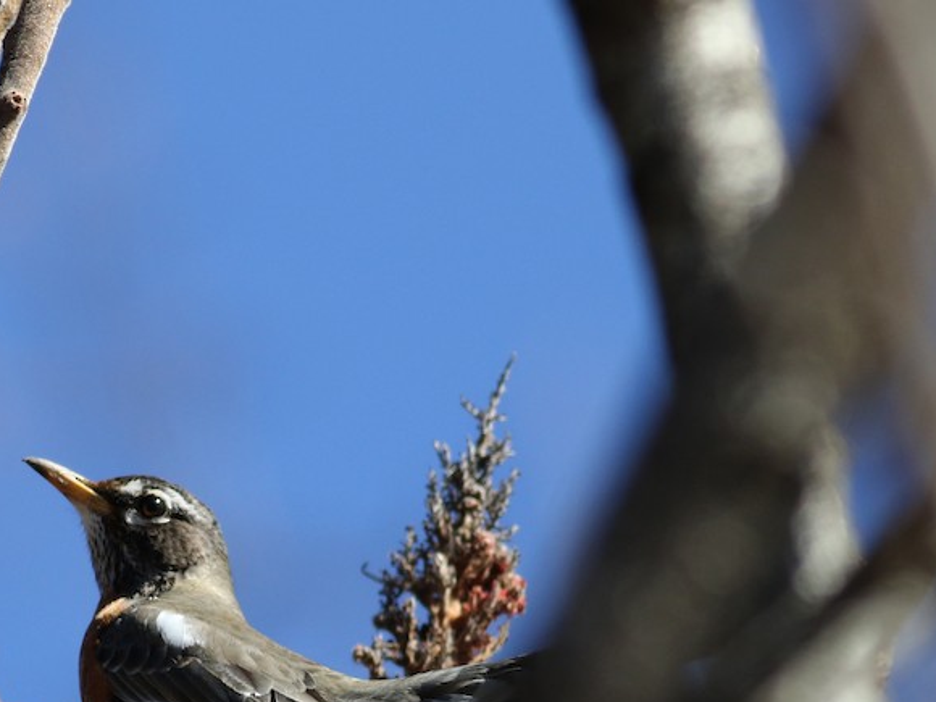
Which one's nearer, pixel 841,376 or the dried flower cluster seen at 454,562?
pixel 841,376
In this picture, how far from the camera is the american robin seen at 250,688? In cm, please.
97.3 centimeters
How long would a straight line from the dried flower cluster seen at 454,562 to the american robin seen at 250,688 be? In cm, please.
15.5 centimeters
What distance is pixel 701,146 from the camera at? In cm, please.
47.6 centimeters
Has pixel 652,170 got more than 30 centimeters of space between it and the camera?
yes
